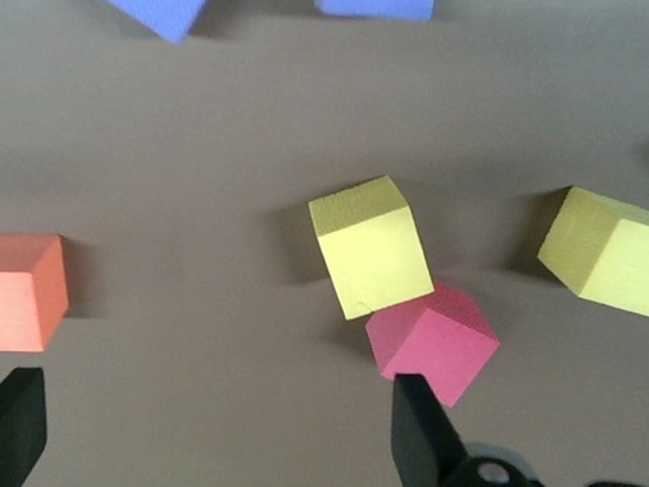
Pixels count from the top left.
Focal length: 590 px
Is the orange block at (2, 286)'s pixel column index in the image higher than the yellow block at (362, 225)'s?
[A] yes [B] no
[B] no

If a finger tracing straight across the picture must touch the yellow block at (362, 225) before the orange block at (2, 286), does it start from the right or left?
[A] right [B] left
[A] right

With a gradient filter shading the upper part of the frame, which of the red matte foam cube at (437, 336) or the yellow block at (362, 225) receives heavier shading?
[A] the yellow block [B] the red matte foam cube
[A] the yellow block

